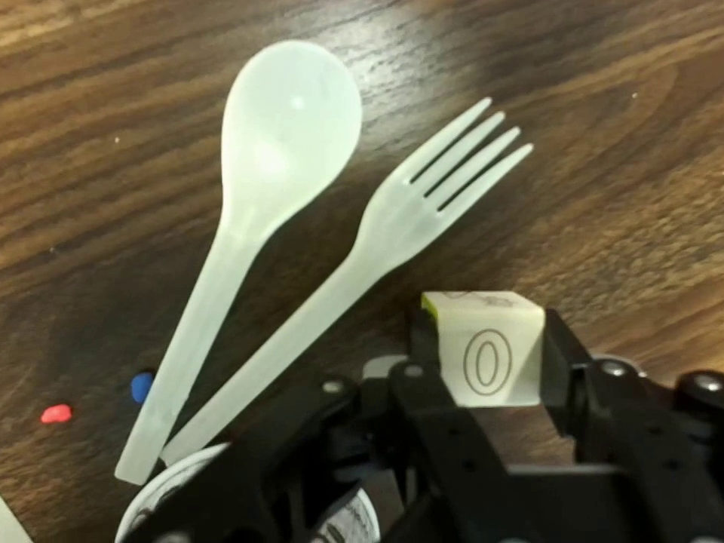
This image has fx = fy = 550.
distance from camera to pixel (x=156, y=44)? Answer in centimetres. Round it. 16
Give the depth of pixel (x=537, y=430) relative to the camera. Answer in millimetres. 199
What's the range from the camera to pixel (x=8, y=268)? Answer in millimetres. 167
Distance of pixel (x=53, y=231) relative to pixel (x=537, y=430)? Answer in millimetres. 172
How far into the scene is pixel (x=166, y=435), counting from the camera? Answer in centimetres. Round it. 18
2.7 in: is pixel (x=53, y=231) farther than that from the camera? yes
